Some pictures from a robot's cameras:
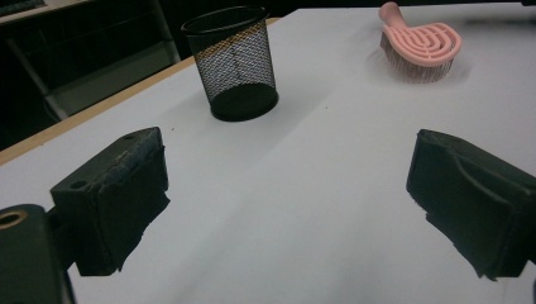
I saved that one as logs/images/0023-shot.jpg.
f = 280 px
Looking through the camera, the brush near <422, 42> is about 30.3 cm away.
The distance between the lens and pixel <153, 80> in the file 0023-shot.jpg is 49.1 cm.
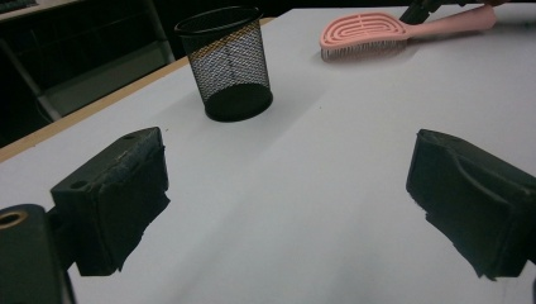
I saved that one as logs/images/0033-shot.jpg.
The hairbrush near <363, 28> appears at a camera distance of 39.5 cm.
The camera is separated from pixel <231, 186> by 22.5 cm.
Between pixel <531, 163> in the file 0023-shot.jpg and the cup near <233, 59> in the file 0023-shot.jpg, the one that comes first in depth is pixel <531, 163> in the file 0023-shot.jpg.
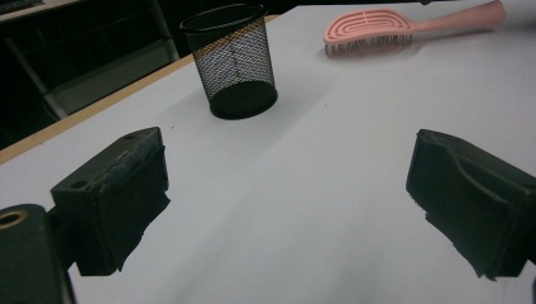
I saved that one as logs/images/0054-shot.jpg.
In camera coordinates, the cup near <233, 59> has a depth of 26.7 cm.
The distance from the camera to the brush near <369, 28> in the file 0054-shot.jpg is 38.2 cm.
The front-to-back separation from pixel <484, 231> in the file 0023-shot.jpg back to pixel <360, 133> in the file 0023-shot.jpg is 18.7 cm.
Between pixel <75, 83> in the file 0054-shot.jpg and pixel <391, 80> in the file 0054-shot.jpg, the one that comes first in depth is pixel <391, 80> in the file 0054-shot.jpg.
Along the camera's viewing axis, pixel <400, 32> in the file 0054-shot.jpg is 37.6 cm out.
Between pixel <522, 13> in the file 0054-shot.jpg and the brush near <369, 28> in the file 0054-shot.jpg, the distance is 25.3 cm.
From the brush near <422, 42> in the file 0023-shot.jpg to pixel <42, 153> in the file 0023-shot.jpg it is 45.7 cm.
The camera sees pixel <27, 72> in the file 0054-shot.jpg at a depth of 127.6 cm.
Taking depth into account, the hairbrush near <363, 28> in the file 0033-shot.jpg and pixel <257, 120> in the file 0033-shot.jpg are 22.9 cm apart.
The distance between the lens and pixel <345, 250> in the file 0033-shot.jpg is 16.6 cm.
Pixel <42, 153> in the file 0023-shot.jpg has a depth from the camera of 32.2 cm.
